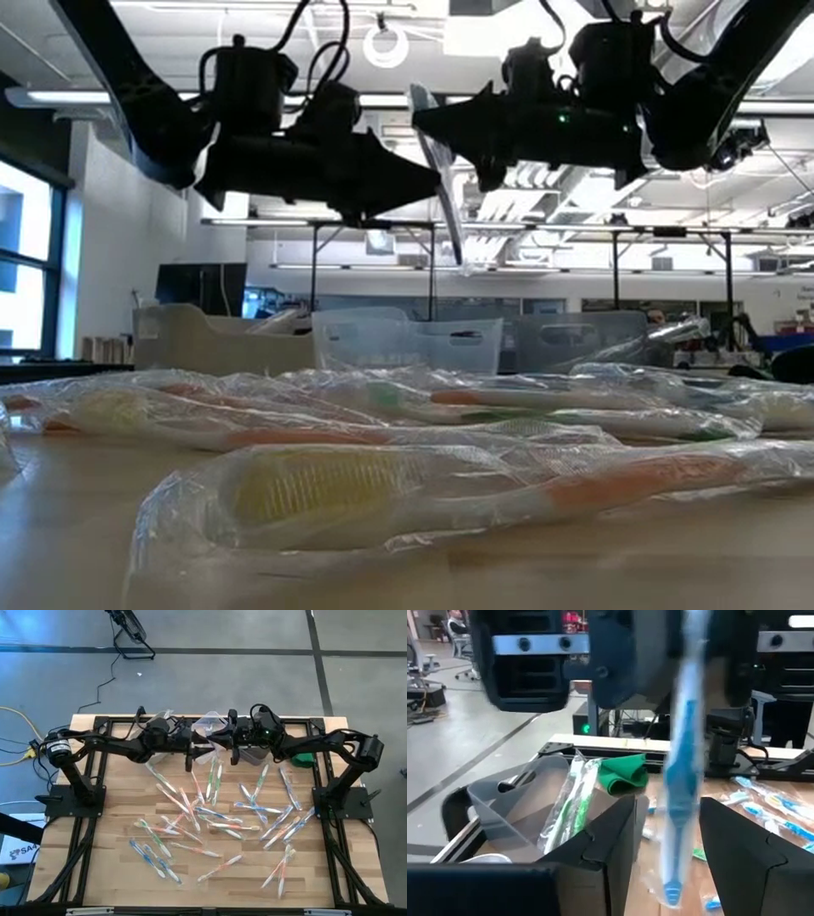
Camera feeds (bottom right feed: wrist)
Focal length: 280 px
fingertip plane to the grey bin at (521,801) ... 10.1 inches
side shift to align with the grey bin at (521,801) ... 7.5 inches to the left
